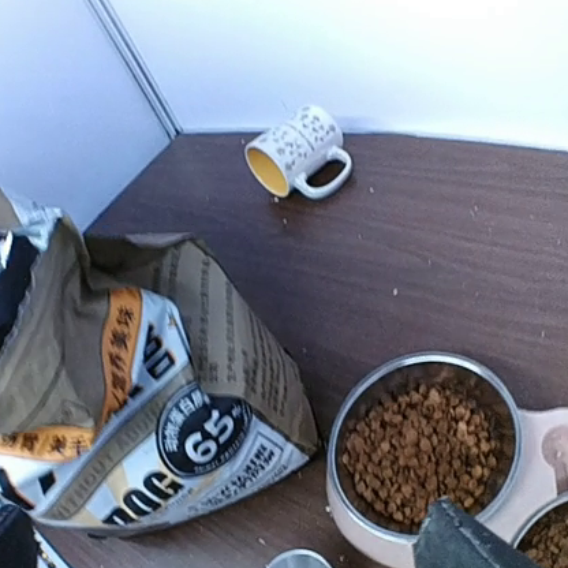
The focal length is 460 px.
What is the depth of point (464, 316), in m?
0.40
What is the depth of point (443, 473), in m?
0.28
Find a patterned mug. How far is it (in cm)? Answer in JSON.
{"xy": [288, 153], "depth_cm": 58.7}
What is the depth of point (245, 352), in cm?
30.4
